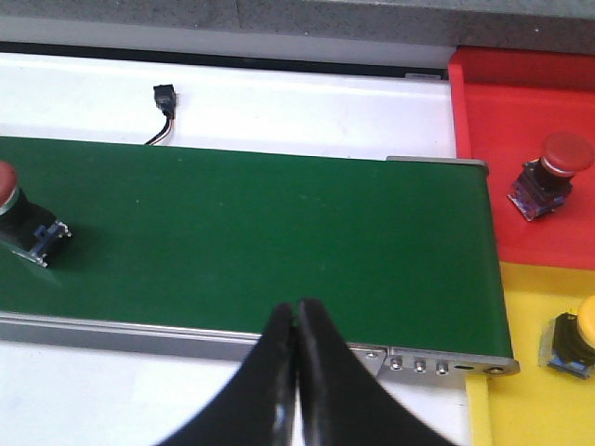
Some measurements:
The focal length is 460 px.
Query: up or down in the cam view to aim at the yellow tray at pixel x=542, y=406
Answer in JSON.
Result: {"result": "down"}
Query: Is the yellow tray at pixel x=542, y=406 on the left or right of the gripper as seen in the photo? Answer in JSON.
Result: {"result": "right"}
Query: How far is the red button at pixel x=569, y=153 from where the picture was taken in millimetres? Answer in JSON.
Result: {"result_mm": 350}
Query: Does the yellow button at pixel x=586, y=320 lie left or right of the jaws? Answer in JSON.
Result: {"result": "right"}
